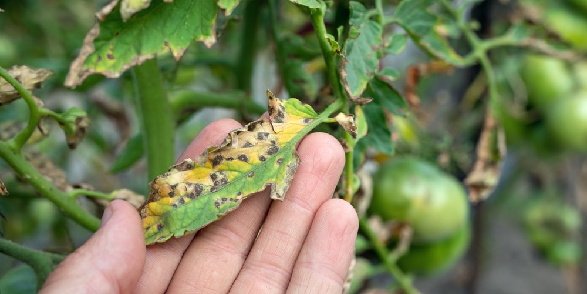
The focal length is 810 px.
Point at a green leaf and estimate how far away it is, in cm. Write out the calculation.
Position in the image: (228, 172)
Opposite edges: (144, 229), (316, 114)
Span in the image = √((316 − 144)² + (229 − 114)²) = 207 px
Real span ≈ 10.5 cm
Depth = focal length × real span / span in the image = 810 × 10.5 / 207 = 41.1 cm
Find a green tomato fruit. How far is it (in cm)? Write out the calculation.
Position in the image: (419, 198)
Opposite edges: (374, 176), (465, 220)
Span in the image = √((465 − 374)² + (220 − 176)²) = 101 px
Real span ≈ 8.0 cm
Depth = focal length × real span / span in the image = 810 × 8.0 / 101 = 64.2 cm
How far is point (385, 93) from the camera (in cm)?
46.1
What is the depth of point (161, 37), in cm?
41.1
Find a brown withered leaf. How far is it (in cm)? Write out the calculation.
Position in the image: (486, 160)
Opposite edges: (478, 201), (490, 108)
Span in the image = √((490 − 478)² + (201 − 108)²) = 94 px
Real span ≈ 6.4 cm
Depth = focal length × real span / span in the image = 810 × 6.4 / 94 = 55.1 cm
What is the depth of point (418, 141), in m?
0.719
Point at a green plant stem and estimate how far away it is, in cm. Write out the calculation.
Position in the image: (154, 118)
Opposite edges: (147, 60), (161, 173)
Span in the image = √((161 − 147)² + (173 − 60)²) = 114 px
Real span ≈ 6.8 cm
Depth = focal length × real span / span in the image = 810 × 6.8 / 114 = 48.3 cm
